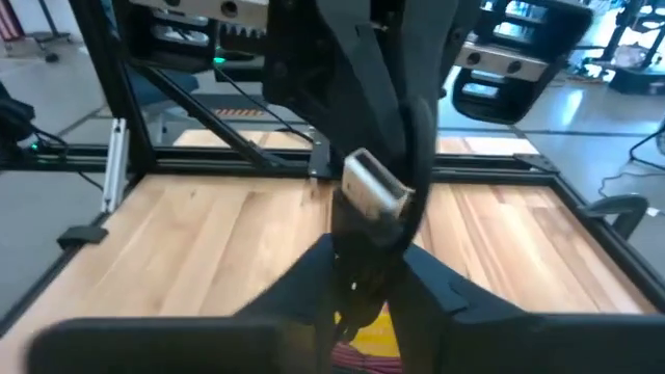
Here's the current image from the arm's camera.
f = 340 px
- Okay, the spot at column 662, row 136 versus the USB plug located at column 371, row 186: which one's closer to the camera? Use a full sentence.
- Measured from the camera, the closer of the spot at column 662, row 136 and the USB plug located at column 371, row 186 is the USB plug located at column 371, row 186.
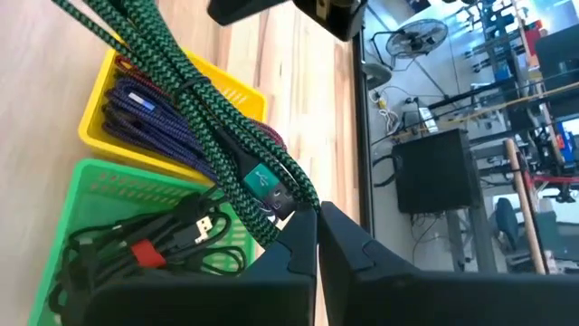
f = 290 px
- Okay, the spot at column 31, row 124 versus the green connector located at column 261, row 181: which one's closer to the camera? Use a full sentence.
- Measured from the camera, the closer of the spot at column 31, row 124 and the green connector located at column 261, row 181 is the green connector located at column 261, row 181.
